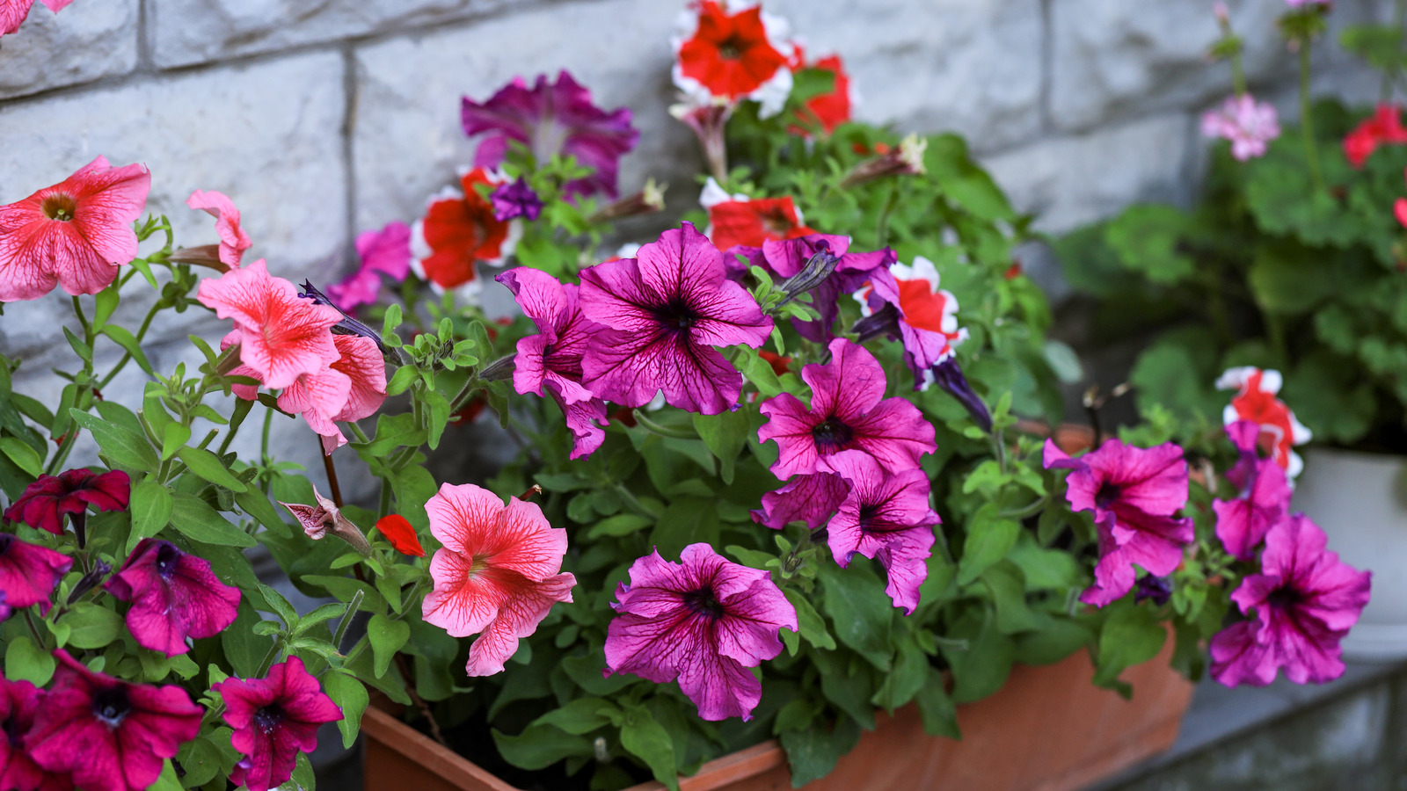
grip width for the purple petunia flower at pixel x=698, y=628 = 2.6 in
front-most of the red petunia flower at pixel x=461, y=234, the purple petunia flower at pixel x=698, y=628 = the purple petunia flower
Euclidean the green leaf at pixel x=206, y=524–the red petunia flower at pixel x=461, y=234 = 10.7 in
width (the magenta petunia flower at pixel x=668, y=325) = 2.7 in
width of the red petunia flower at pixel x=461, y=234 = 2.3 in
